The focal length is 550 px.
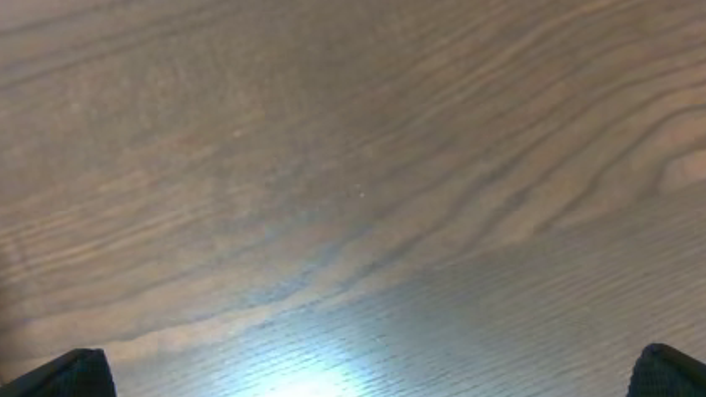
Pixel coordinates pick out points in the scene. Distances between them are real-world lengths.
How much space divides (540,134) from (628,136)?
5.3cm

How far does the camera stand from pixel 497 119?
328 mm

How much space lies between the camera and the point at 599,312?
0.332 metres

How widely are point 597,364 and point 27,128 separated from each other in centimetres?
38.9

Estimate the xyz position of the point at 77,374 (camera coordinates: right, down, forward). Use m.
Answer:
(-0.043, 0.028, 0.087)

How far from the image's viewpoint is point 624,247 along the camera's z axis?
0.328 m

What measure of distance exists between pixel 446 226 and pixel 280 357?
0.134 meters

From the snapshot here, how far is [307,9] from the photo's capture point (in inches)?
13.04

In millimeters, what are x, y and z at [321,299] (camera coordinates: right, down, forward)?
(-20, 63, 344)

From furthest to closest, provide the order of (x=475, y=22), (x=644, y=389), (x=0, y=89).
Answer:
(x=0, y=89), (x=475, y=22), (x=644, y=389)

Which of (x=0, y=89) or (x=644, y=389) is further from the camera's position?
(x=0, y=89)

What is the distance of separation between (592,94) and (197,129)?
0.244 metres

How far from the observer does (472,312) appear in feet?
1.108

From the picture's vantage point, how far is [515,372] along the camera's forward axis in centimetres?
33.9

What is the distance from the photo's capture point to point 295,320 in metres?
0.346

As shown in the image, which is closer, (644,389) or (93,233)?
(644,389)

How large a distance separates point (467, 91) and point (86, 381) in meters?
0.281

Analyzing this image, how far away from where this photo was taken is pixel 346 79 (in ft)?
1.092

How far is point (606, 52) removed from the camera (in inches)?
12.63

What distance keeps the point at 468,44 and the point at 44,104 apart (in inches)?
10.58

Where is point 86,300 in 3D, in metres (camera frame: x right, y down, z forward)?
(-0.171, 0.066, 0.355)

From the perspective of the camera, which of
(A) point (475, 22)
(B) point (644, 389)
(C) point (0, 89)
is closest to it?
(B) point (644, 389)
